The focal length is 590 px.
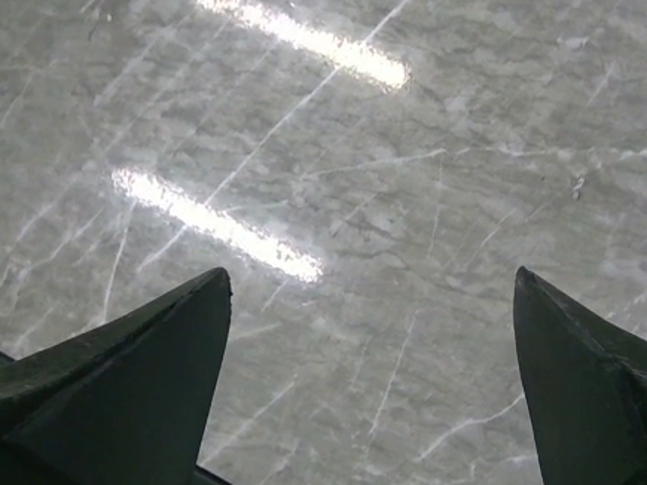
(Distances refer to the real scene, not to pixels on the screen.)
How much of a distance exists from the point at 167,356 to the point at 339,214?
0.267m

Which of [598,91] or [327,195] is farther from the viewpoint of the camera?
[327,195]

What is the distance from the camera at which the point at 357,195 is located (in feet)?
1.214

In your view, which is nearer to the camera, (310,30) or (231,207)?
(310,30)

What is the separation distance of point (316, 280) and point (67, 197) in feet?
0.620

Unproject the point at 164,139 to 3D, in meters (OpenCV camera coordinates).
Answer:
(-0.106, -0.070, 0.404)

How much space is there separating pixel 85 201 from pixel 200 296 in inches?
12.92

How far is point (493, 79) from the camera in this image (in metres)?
0.339

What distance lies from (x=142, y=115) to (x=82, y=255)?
4.25 inches

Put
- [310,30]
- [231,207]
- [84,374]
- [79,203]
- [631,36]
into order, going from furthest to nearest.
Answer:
[79,203]
[231,207]
[310,30]
[631,36]
[84,374]

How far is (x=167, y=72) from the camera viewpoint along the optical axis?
1.308 ft

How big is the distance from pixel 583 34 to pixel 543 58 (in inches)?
1.05

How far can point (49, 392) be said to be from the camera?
80mm

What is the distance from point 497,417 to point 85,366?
0.318m

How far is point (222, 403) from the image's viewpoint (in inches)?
16.17

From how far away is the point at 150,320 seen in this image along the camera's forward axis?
0.365 ft

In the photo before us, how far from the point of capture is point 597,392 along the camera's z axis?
0.084 m

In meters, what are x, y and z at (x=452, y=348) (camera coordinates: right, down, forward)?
(0.081, 0.066, 0.363)

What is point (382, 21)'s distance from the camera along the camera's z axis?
35.5cm

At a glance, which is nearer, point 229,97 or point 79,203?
point 229,97

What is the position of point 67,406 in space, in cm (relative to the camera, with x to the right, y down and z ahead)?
(-3.3, 2.1, 8.1)

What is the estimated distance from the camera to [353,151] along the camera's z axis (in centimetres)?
36.8

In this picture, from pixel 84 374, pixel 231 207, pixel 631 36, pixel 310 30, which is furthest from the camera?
pixel 231 207
